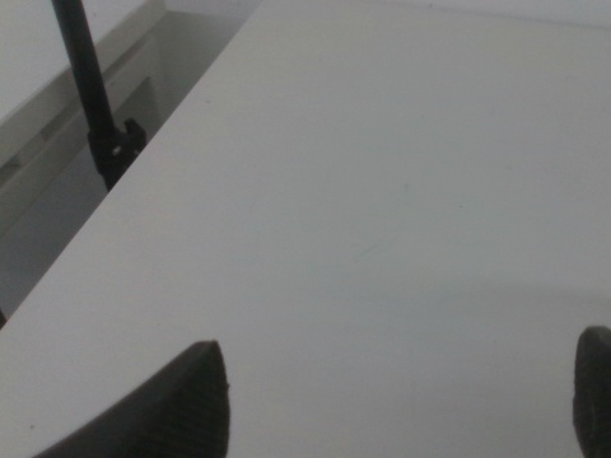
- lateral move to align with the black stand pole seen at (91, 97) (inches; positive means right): -8.9
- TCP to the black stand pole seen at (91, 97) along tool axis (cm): 34.1
